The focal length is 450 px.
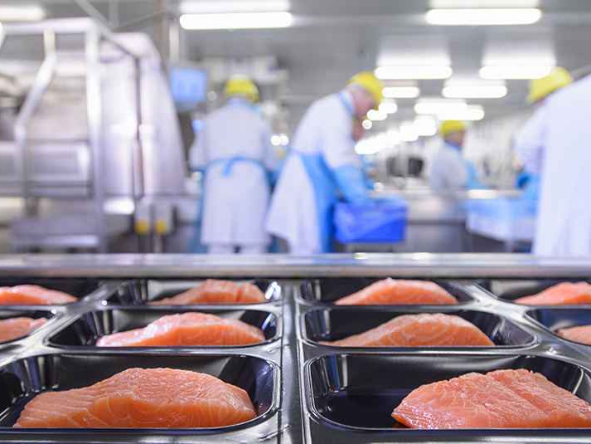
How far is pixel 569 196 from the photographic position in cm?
306

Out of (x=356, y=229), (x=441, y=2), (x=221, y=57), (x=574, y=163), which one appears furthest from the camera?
(x=221, y=57)

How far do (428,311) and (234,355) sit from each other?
574 mm

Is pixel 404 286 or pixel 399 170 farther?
pixel 399 170

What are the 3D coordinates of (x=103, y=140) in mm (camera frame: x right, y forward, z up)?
(-1567, 3567, 660)

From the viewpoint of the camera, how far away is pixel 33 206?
4181 millimetres

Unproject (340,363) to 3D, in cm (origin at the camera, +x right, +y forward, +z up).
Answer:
(9, 92, -29)

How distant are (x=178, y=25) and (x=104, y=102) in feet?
6.98

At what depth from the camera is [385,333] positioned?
1063 mm

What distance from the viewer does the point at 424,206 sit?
15.4 ft

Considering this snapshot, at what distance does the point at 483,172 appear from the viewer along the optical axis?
15.7 metres

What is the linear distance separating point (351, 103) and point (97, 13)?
5.36 metres

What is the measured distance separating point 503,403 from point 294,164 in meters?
3.36

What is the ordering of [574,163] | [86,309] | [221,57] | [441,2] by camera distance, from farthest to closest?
1. [221,57]
2. [441,2]
3. [574,163]
4. [86,309]

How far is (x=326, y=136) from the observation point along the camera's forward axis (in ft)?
12.2

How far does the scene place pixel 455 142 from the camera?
6.30 metres

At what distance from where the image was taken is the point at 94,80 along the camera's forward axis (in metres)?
3.27

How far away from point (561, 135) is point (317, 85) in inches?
343

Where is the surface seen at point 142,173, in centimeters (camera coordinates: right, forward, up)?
(-157, 451, 49)

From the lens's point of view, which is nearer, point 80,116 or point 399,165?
point 80,116

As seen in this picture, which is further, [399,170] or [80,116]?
[399,170]

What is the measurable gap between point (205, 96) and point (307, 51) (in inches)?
161

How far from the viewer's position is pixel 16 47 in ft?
26.2
